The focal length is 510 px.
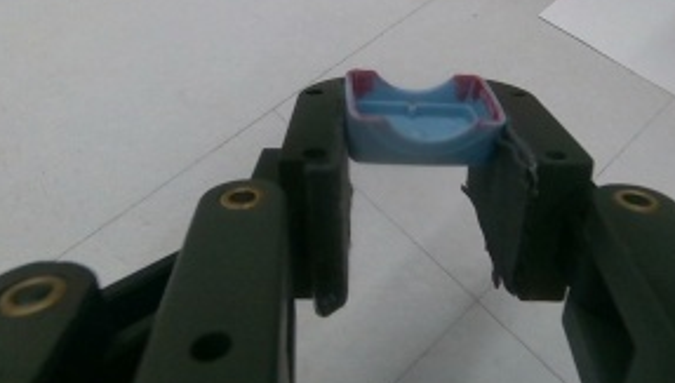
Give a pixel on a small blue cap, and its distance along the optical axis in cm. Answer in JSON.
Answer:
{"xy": [419, 121], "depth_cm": 7.8}

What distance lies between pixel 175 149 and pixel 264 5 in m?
0.073

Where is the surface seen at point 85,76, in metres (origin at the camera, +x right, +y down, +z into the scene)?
(-0.093, -0.043, 0.194)

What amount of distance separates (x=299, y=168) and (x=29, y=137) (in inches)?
5.82

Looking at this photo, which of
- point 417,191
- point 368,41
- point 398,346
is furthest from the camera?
point 368,41

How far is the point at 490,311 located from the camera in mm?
134

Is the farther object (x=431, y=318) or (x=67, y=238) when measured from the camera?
(x=67, y=238)

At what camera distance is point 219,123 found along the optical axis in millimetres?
176

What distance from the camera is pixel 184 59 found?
0.635 feet

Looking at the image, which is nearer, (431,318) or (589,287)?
(589,287)

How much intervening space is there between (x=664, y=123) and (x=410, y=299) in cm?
10.1

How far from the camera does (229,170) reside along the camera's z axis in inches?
6.53

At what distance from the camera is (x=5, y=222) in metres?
0.165

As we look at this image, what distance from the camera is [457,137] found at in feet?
0.249

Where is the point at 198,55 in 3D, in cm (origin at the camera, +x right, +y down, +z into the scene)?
(-5.2, -5.1, 19.4)

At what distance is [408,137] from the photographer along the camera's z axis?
7.5 cm

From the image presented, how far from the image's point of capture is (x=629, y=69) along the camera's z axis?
168 millimetres

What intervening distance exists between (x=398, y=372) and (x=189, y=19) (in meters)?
0.155
